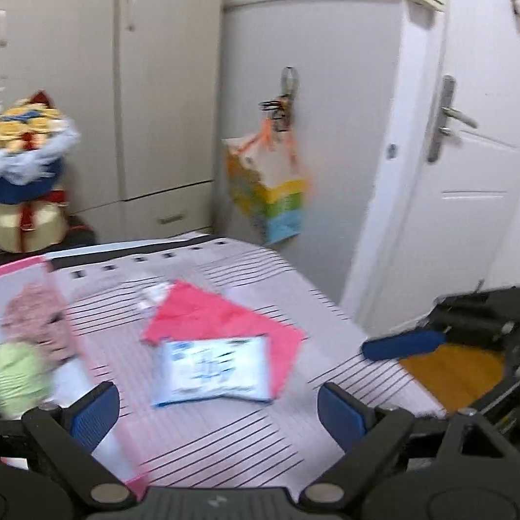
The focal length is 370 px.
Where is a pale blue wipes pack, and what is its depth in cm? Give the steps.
Position in the image: (225, 367)
Opposite edges: (156, 373), (268, 368)
Size in pixels = sqrt((268 - 156)**2 + (373 - 368)**2) = 112 px
Physical size ~ 12.6 cm
Distance = focal length * physical size / size in pixels = 370 * 12.6 / 112 = 41.6 cm
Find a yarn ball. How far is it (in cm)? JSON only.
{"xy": [21, 379], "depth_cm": 31.1}
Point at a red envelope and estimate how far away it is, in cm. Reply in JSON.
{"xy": [190, 312], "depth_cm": 45.7}
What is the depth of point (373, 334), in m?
1.109
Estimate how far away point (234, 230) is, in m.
1.330
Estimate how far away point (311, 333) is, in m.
0.495
